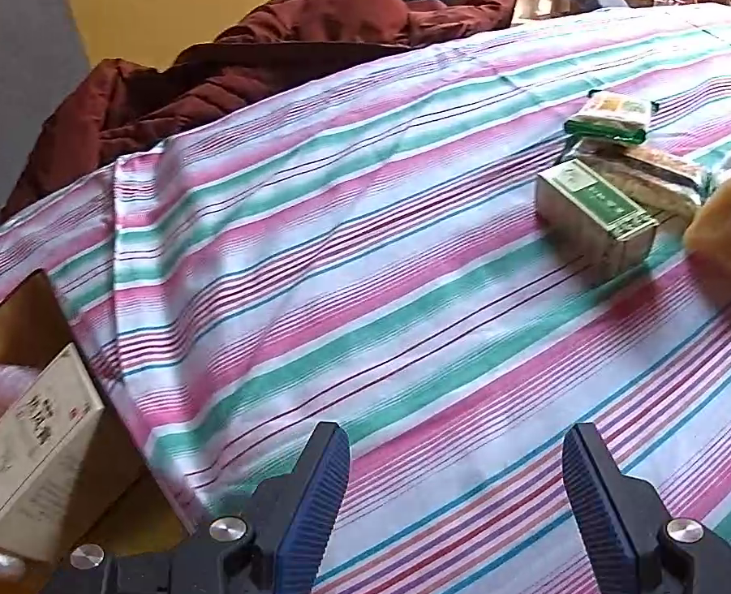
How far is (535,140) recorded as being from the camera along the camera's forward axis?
340 mm

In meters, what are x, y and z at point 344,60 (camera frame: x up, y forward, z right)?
(0.256, 0.503, -0.031)

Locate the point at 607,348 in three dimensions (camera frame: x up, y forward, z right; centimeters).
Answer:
(-2.5, 22.1, 11.6)

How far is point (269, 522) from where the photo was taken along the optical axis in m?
0.08

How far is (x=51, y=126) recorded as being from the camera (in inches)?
19.83

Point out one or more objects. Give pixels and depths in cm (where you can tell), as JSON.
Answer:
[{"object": "striped tablecloth", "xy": [385, 302], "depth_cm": 26.5}, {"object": "white carton", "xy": [36, 464]}, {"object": "green box", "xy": [596, 217], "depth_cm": 24.0}, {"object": "dark red jacket", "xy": [272, 58], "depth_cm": 51.1}]

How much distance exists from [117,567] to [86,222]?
0.37m

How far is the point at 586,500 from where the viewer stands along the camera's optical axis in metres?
0.09

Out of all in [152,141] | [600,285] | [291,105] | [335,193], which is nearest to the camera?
[600,285]

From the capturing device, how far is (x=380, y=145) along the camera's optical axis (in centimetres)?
35.7

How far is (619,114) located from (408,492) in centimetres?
27.1

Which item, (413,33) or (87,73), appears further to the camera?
(87,73)

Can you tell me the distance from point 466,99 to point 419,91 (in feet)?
0.14

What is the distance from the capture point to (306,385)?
239 millimetres

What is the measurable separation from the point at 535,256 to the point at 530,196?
0.05 meters

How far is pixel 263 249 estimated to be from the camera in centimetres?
30.8

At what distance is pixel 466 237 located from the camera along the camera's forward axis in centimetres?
28.5

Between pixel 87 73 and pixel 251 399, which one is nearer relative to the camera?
pixel 251 399
